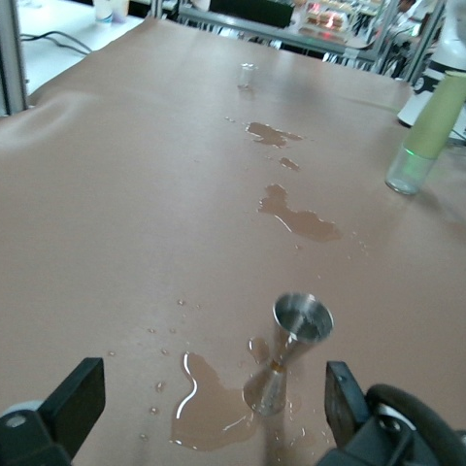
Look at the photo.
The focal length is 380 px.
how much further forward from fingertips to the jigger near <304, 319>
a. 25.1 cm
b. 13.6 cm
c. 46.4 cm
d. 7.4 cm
b
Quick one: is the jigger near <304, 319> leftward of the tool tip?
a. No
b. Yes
a
